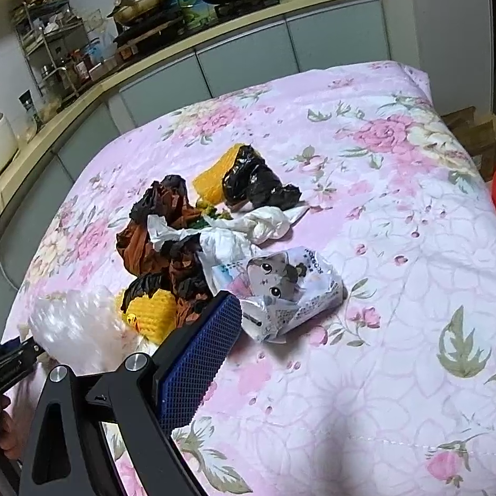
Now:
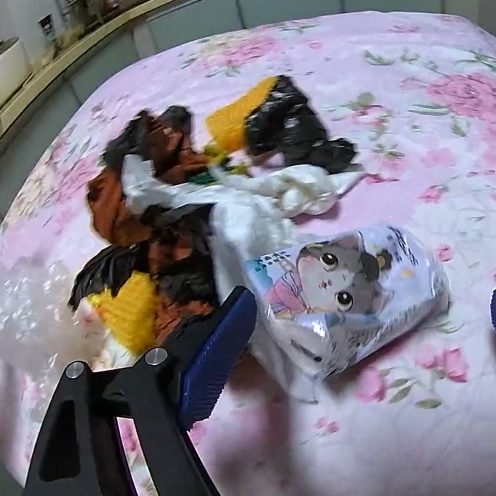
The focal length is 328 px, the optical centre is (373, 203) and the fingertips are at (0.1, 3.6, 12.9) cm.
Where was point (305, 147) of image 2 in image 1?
[265, 194]
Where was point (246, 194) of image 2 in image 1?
[227, 231]
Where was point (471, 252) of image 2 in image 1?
[380, 246]
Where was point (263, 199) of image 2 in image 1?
[239, 234]
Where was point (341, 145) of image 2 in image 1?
[289, 189]
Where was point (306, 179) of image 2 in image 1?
[266, 215]
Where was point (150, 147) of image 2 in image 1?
[162, 206]
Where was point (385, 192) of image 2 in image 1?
[323, 217]
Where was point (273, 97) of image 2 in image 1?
[239, 162]
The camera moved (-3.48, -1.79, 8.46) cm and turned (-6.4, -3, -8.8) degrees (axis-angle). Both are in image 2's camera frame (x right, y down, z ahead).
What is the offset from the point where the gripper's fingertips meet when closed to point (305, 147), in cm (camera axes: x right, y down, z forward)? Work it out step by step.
In image 1: (265, 194)
Lens distortion: too large to triangulate
Estimated depth ~ 19.4 cm
Right of the camera ~ -4.2 cm
Down from the camera ~ -3.4 cm
Offset = (right, down, depth) - fingertips = (-4.2, -3.4, 19.4) - (0.1, 3.6, 12.9) = (-4.3, -7.0, 6.5) cm
Between the fingers? no
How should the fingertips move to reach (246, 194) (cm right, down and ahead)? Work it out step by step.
In image 1: (227, 231)
Lens distortion: noticeable, but triangulation still works here
With the camera's turn undone = (227, 231) rotated by (6.4, 3, 8.8) degrees = (247, 173)
Shift in y = 173 - 194 = -21 px
Pixels from centre = 173 - 203 = -30 px
Depth = (focal length * move down - pixels from centre * move ahead) / shift = (328 * (-1.79) - (-30) * 8.46) / (-21) = (-587.12 - (-253.8)) / (-21) = -333.32 / (-21) = 15.9 cm
Right of the camera ~ -6.5 cm
Down from the camera ~ -0.4 cm
Offset = (right, down, depth) - fingertips = (-6.5, -0.4, 15.9) - (0.1, 3.6, 12.9) = (-6.6, -4.0, 3.0) cm
Between the fingers? no
